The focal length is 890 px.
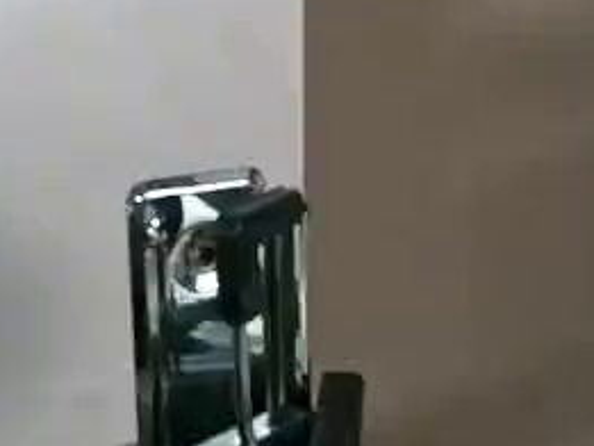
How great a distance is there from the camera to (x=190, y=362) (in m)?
0.128

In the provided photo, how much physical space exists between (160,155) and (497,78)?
0.916ft

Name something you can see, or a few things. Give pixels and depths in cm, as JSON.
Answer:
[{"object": "metal clip", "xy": [217, 303], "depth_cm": 12.9}]

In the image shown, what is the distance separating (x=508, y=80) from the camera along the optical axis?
1.249 ft

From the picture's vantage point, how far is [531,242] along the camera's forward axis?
402 mm

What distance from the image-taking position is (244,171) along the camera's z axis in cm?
13.3

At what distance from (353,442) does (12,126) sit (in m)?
0.065

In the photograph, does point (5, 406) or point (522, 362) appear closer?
point (5, 406)

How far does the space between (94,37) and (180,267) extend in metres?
0.034

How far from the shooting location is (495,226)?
0.400 m

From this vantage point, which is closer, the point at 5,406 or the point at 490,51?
the point at 5,406

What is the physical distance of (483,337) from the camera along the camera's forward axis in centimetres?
41.5

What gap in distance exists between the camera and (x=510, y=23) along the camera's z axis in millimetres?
374

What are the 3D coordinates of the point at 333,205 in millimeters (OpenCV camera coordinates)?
(17, -8, 394)

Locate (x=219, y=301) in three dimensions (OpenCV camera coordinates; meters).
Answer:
(-0.011, 0.011, 0.129)

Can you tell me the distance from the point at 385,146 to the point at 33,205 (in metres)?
0.277

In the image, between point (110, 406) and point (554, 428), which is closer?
point (110, 406)

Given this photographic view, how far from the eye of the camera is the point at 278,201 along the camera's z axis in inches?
5.16
